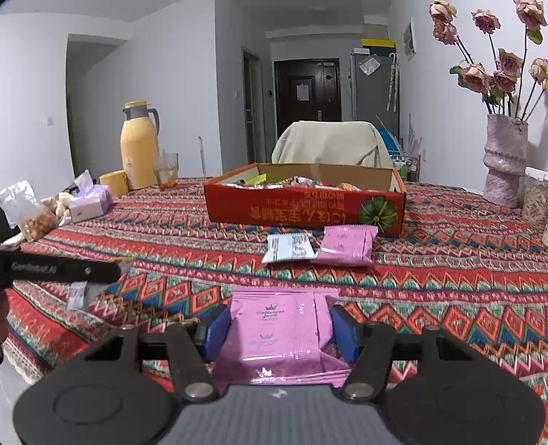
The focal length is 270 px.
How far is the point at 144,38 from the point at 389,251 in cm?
377.6

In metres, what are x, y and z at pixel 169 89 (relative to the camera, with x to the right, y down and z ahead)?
(-1.228, -1.598, 2.779)

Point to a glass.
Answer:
(166, 170)

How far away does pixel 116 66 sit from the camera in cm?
280.7

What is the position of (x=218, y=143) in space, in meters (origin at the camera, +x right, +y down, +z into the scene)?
(-0.612, -0.880, 2.897)

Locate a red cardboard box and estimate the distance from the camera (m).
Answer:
[301,210], 0.401 m

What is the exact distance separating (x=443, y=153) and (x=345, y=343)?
63.98 inches

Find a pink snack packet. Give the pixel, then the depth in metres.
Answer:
(279, 332), 0.120 metres

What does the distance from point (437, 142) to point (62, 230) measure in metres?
1.845

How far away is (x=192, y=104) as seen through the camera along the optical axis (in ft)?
9.150

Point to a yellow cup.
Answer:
(114, 182)

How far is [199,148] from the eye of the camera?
9.744ft

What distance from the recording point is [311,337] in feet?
0.381

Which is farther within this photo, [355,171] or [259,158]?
[259,158]

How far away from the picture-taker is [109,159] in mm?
3336

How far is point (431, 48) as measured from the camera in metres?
1.274

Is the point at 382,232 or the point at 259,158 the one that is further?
the point at 259,158

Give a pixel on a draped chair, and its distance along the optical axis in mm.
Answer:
[331, 142], 1265 mm

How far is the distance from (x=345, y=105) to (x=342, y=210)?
4.638m

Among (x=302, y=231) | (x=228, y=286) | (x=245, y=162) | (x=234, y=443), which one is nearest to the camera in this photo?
(x=234, y=443)

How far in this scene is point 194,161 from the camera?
304.0 cm

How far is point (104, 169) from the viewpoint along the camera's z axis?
342.0cm

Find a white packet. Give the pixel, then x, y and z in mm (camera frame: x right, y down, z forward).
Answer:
[288, 249], at (18, 32, 330)
